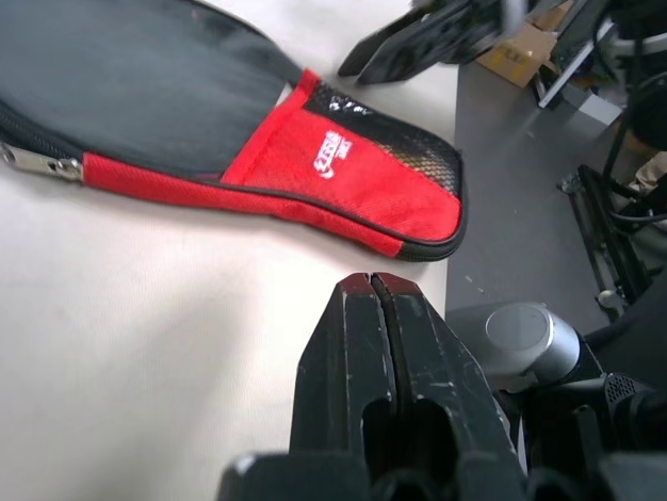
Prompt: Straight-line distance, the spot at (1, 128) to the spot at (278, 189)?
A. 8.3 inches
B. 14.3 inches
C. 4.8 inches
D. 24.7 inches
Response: C.

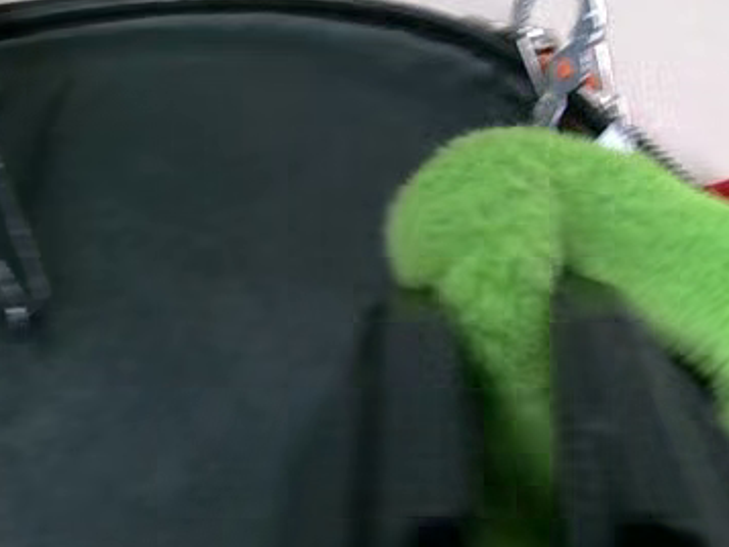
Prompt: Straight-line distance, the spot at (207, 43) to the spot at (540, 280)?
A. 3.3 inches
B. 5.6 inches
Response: A.

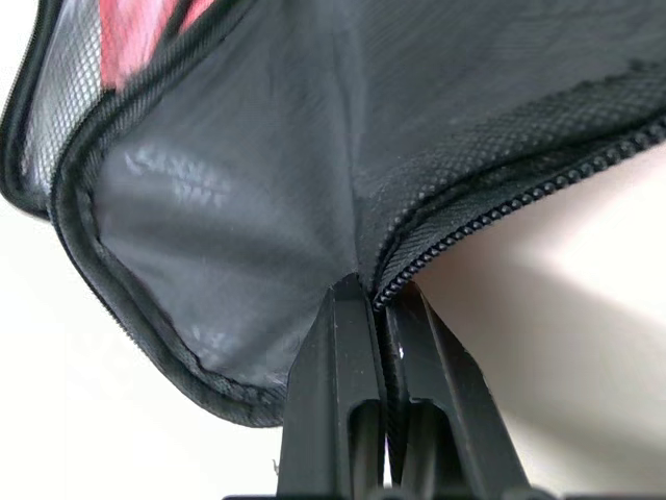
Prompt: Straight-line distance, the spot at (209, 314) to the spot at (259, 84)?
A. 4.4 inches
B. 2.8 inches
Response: B.

